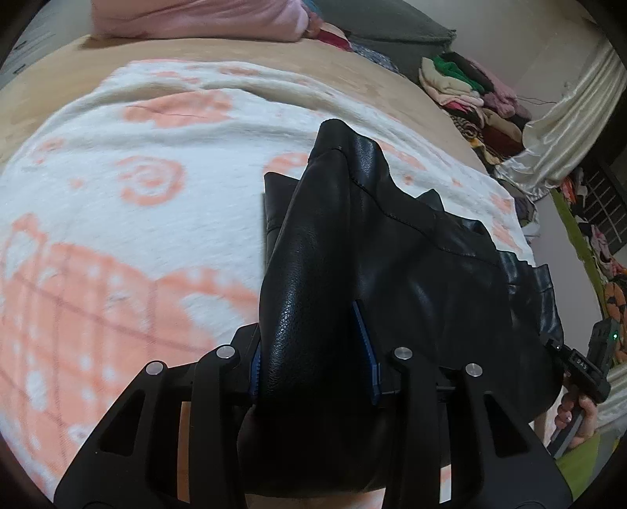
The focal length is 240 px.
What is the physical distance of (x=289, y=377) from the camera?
0.254 feet

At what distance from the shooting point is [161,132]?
18.6 cm

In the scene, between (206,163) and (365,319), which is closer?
(365,319)

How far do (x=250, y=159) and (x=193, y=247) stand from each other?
11.1cm

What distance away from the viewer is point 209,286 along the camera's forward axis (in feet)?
0.459

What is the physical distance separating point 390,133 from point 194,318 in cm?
42.4

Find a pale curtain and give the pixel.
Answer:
(568, 117)

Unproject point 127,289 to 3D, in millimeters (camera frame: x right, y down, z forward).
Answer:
(-114, 24, 114)

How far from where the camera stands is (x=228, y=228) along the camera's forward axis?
0.549ft

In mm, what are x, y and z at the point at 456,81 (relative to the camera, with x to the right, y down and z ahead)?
(884, -1054, 1029)

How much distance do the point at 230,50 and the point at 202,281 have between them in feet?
1.984

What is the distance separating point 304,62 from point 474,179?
57.3 centimetres

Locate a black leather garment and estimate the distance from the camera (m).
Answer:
(392, 255), 0.150 m

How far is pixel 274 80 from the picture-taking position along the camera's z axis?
0.304 metres

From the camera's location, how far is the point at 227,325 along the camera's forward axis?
13.2 centimetres

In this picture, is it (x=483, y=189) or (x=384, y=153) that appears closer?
(x=384, y=153)

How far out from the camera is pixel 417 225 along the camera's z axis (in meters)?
0.179

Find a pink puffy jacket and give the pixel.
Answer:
(195, 19)

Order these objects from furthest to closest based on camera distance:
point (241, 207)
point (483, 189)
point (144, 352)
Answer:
point (483, 189) → point (241, 207) → point (144, 352)

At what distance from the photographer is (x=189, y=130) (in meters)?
0.200
